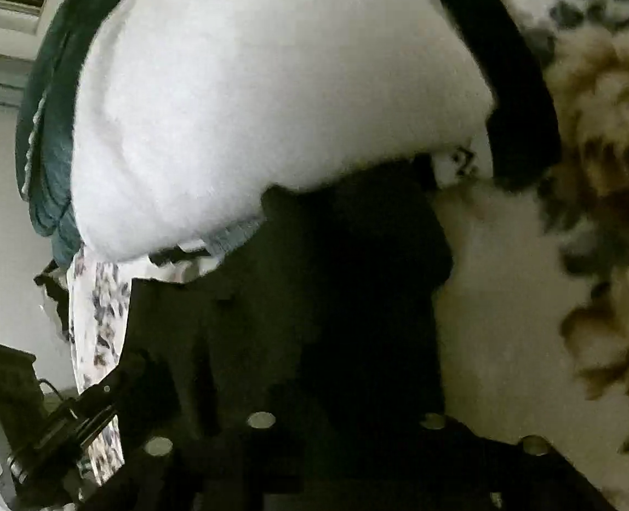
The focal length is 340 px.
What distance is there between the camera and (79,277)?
1.681ft

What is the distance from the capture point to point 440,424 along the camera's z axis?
8.0 cm

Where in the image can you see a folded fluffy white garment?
(261, 78)

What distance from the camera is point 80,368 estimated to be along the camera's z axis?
496mm

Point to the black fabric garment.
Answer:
(326, 291)

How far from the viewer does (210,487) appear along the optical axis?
0.057 m

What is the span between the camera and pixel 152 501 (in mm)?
50

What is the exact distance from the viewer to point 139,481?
5.6cm
